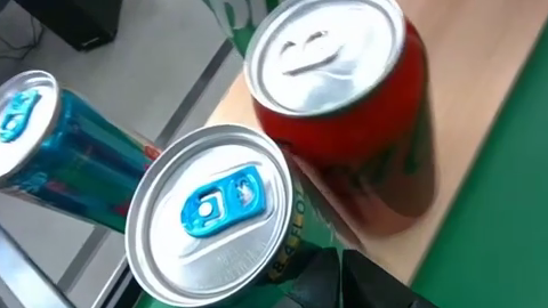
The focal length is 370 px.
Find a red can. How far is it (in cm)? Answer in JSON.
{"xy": [344, 99], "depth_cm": 10.8}
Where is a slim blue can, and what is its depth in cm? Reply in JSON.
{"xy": [22, 139], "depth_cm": 14.0}
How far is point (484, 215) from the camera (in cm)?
24.1
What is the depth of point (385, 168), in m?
0.14
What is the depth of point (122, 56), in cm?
192.5
